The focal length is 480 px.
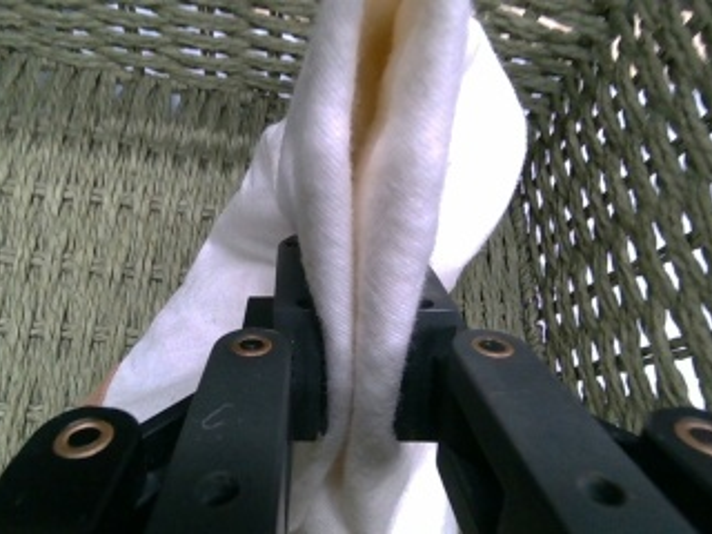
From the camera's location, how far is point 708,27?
13.7 cm

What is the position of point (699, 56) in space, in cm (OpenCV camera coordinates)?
(9.2, -5.7, 13.9)

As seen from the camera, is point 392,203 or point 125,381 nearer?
point 392,203

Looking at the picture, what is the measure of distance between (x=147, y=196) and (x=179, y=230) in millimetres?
18

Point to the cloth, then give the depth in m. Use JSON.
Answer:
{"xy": [394, 188], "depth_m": 0.074}

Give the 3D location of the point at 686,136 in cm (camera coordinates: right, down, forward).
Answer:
(8.9, -3.5, 13.9)

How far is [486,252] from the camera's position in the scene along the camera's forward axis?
0.21 metres

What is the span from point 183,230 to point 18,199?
0.06 meters

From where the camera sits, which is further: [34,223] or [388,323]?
[34,223]

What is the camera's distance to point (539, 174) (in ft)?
0.67

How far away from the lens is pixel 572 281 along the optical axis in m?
0.18

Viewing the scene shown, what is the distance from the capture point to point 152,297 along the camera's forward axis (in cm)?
16.5

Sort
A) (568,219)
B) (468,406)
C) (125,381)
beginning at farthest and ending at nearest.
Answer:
1. (568,219)
2. (125,381)
3. (468,406)

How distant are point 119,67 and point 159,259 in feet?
0.28

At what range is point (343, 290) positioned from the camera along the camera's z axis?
8.1 centimetres

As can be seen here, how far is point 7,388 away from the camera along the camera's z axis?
0.464ft

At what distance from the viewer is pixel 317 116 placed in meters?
0.08

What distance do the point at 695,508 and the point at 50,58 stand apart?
23.4 cm
